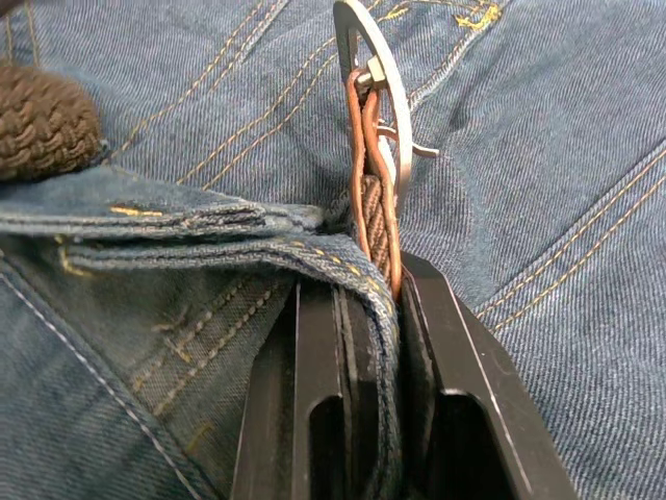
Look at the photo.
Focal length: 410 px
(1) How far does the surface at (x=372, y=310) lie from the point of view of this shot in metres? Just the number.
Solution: 0.067
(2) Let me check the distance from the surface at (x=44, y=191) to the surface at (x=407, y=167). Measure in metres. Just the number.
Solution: 0.094
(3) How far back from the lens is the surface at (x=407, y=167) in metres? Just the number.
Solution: 0.082
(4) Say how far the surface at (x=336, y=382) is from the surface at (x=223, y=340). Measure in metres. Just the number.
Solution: 0.047
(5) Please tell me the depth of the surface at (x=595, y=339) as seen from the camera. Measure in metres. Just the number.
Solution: 0.095
